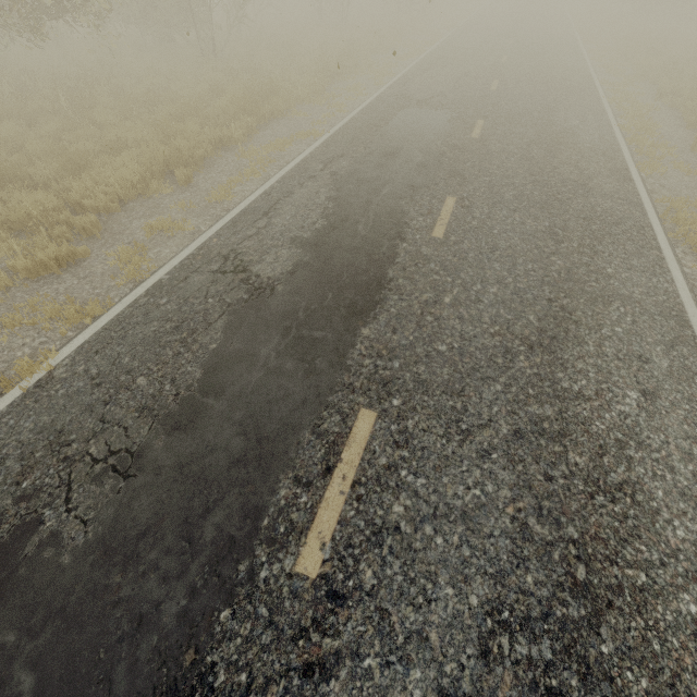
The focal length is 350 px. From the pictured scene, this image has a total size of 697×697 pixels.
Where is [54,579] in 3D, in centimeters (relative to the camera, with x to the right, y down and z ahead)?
(-216, 170, 256)

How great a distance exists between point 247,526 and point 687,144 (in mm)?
14033

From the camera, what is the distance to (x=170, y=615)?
242cm

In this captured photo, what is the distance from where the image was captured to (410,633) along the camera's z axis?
7.81 ft

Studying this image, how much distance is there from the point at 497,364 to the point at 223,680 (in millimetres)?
3592

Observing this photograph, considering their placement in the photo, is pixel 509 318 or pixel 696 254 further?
pixel 696 254

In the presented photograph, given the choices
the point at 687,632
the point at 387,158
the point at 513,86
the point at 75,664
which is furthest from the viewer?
the point at 513,86

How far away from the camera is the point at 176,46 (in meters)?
16.6

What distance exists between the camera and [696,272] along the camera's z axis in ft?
18.3

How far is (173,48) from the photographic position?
16250 millimetres

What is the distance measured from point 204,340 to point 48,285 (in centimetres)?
301

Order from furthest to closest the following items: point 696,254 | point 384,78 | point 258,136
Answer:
point 384,78, point 258,136, point 696,254

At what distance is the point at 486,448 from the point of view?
329cm

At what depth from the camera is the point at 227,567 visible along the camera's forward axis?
2.61 m

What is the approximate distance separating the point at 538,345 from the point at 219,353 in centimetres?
377

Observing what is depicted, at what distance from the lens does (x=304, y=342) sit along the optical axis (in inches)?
162

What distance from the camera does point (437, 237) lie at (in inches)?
223

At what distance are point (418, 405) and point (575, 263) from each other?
149 inches

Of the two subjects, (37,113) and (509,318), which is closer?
(509,318)

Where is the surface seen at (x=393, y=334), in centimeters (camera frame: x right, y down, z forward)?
(55, -16, 421)

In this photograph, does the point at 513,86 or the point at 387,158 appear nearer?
the point at 387,158

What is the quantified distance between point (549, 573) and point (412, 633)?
3.76 feet

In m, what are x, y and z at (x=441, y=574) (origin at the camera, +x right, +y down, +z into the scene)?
(0.70, 1.69, 2.61)
